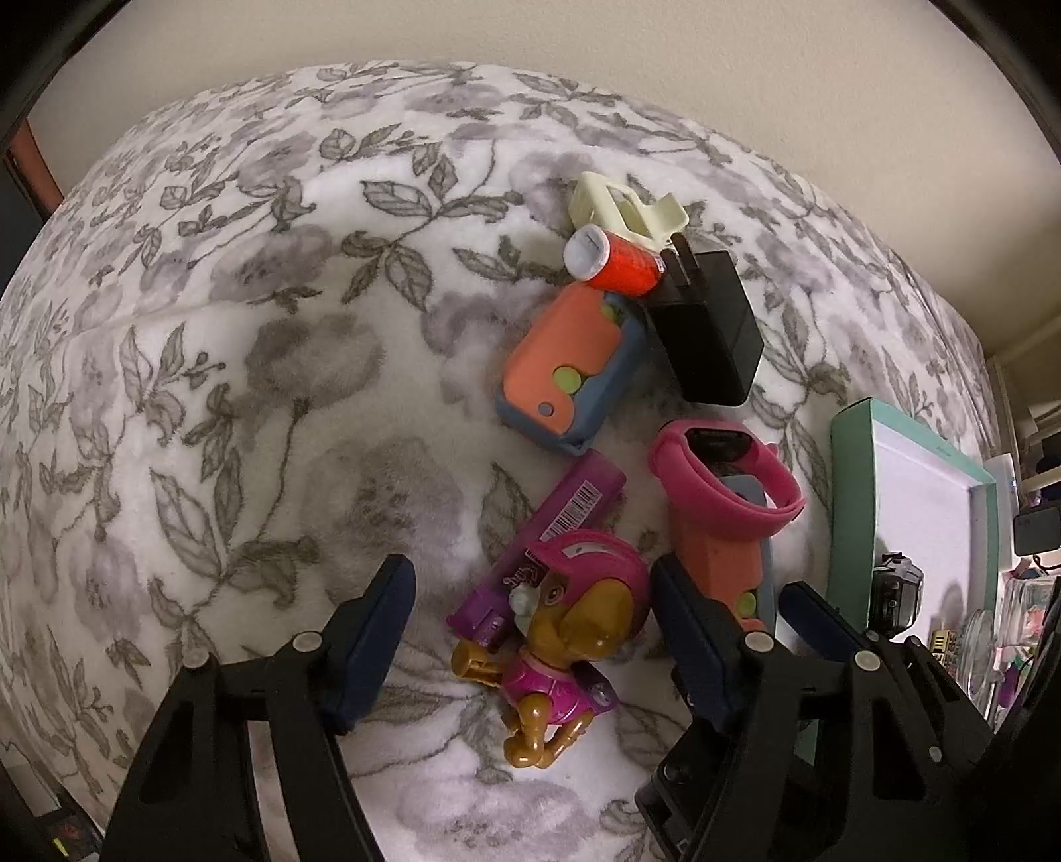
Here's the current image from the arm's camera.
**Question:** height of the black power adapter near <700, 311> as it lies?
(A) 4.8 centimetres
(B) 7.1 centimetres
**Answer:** A

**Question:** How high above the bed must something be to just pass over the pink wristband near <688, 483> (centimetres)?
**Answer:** 3.2 centimetres

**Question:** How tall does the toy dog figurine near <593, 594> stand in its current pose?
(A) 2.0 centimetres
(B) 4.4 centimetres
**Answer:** B

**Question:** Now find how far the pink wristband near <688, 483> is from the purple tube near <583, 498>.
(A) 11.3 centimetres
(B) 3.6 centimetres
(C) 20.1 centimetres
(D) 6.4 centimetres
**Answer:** B

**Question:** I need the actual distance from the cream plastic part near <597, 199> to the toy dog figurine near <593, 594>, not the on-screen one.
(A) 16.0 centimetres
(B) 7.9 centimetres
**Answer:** A

